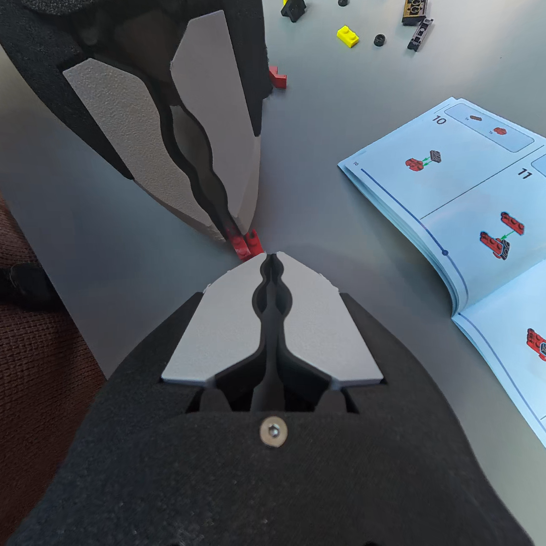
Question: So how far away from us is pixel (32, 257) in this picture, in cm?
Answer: approximately 16.3 centimetres

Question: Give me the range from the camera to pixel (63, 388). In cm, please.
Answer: approximately 15.7 centimetres

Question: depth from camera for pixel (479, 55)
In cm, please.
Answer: approximately 17.6 centimetres

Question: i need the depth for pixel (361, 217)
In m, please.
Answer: approximately 0.158 metres

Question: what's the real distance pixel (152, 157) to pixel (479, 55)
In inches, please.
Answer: approximately 9.9 inches

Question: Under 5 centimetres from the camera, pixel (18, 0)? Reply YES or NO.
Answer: NO

